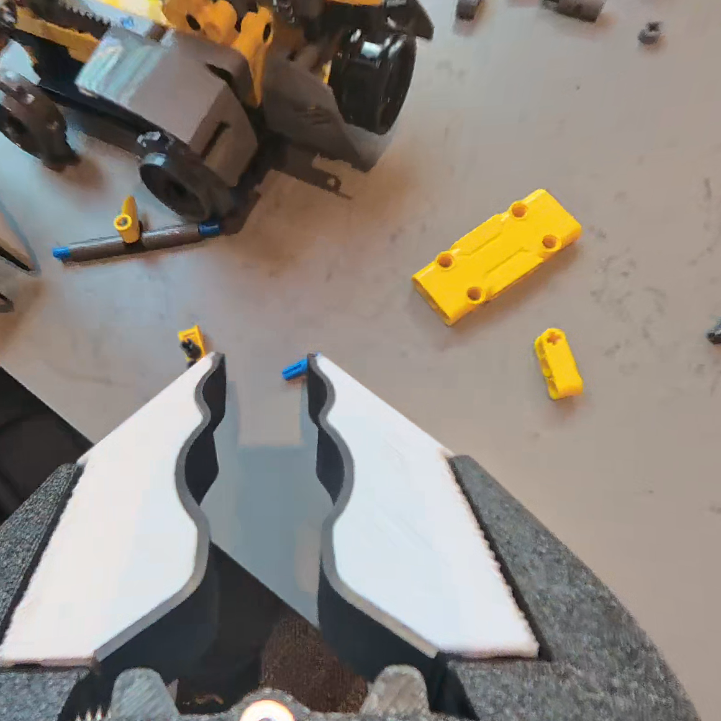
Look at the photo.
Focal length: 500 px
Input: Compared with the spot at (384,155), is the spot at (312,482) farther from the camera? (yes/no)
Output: No.
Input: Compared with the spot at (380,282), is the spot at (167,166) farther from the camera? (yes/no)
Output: No.
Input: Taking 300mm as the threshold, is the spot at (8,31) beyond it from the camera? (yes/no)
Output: No.
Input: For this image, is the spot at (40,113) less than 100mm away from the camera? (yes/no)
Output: No.
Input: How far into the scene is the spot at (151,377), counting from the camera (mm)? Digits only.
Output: 186
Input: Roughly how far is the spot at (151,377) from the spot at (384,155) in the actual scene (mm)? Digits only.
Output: 130
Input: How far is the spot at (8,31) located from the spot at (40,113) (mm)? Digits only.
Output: 38
